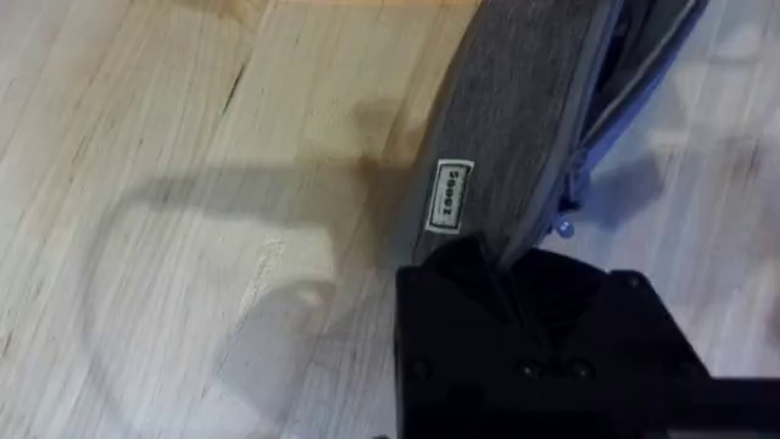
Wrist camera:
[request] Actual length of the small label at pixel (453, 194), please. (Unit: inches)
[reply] It comes to about 1.4 inches.
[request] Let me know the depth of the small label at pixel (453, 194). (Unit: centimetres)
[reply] The camera is 20.0 centimetres from the small label at pixel (453, 194).
